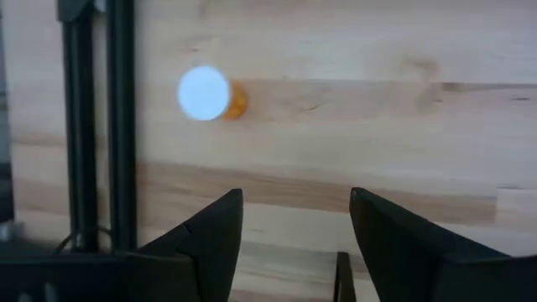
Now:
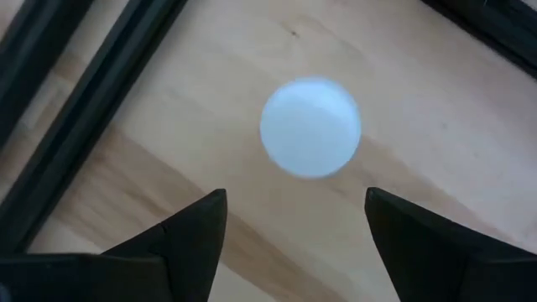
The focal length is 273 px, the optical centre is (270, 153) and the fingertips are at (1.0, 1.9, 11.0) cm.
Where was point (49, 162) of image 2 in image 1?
[118, 204]
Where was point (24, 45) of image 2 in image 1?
[77, 151]
